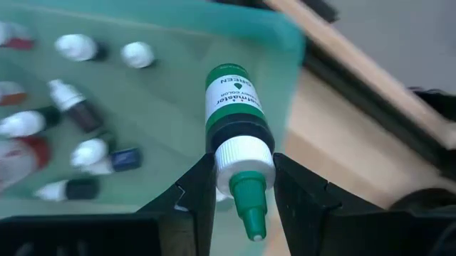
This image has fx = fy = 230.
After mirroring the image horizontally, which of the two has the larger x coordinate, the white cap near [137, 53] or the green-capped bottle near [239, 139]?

the white cap

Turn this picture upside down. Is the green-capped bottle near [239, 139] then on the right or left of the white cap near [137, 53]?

left

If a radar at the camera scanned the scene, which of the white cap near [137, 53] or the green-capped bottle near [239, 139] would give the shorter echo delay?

the green-capped bottle

